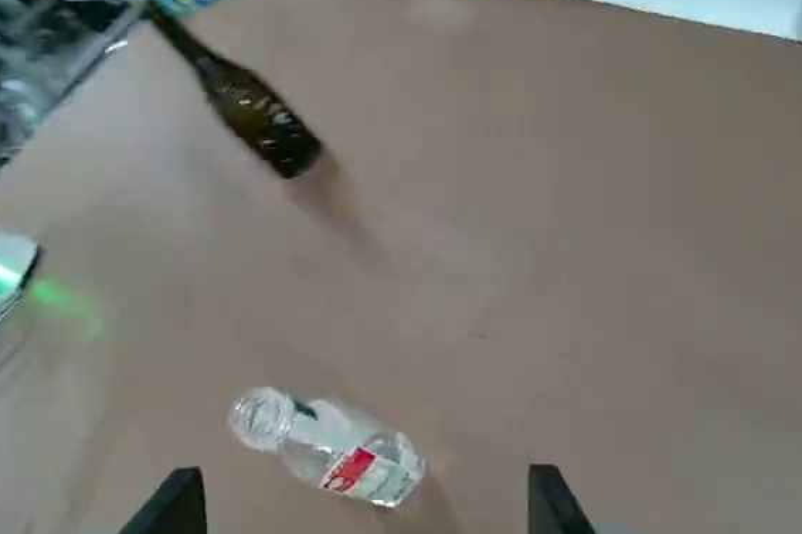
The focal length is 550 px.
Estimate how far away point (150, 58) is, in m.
1.408
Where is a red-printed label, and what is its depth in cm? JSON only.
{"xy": [353, 465], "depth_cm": 42.4}
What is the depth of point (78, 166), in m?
1.312
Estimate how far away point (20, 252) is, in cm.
116.0
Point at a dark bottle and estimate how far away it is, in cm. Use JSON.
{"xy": [250, 106], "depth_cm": 75.2}
